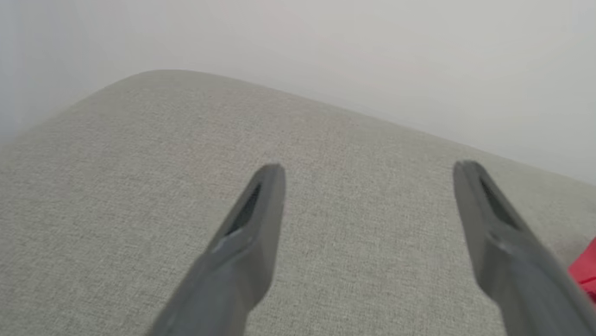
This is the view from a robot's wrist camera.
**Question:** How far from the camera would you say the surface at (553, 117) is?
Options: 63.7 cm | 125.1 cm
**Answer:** 63.7 cm

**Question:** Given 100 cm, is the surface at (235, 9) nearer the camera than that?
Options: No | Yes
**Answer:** Yes

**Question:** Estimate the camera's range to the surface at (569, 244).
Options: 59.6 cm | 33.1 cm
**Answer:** 33.1 cm

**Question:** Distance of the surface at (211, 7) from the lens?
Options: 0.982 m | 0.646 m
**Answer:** 0.646 m

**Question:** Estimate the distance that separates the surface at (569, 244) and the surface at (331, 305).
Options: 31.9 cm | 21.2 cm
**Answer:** 21.2 cm

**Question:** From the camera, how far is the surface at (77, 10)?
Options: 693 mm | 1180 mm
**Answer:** 693 mm

